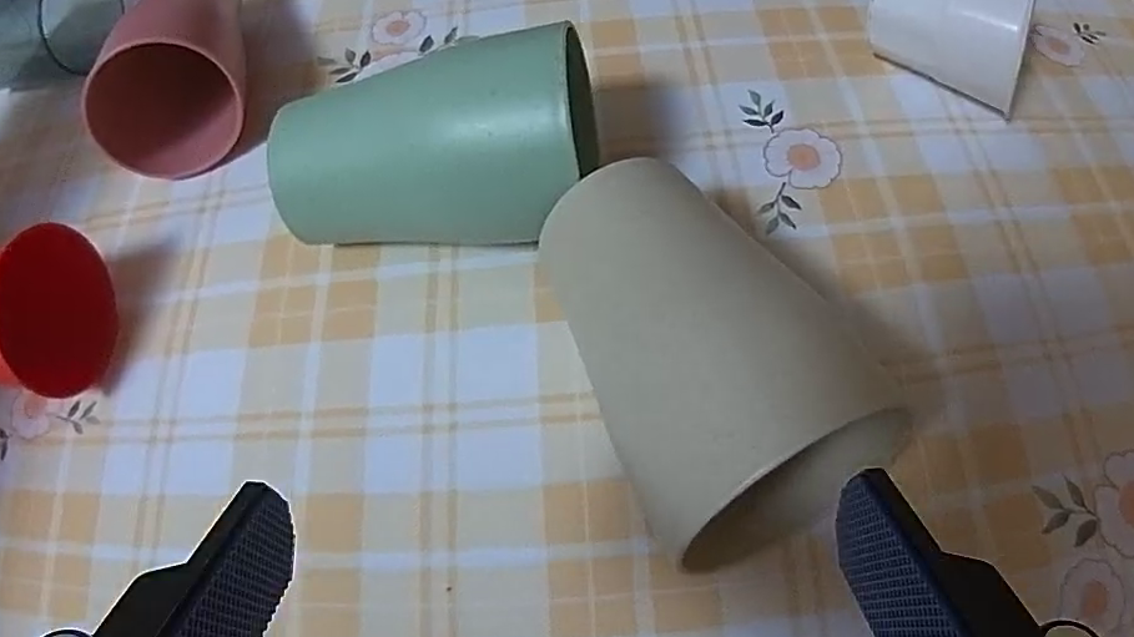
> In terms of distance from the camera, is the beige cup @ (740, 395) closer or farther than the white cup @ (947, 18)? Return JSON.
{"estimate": "closer"}
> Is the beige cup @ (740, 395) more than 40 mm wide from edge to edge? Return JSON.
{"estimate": true}
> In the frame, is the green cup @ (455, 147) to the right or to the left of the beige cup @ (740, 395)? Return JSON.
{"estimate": "left"}
